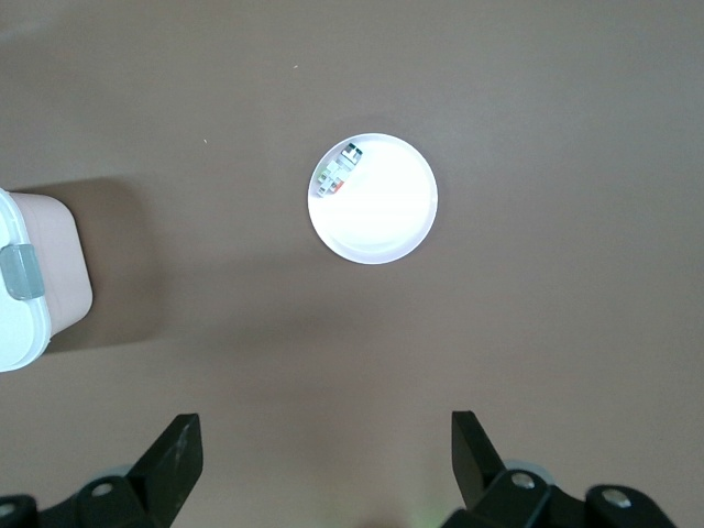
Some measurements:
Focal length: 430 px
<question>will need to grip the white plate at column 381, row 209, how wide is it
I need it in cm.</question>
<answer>18.7 centimetres</answer>
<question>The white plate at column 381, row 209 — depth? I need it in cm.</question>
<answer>62.5 centimetres</answer>
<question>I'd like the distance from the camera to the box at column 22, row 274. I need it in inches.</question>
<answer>19.5 inches</answer>
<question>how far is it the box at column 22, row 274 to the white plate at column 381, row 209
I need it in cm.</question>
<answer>45.8 centimetres</answer>
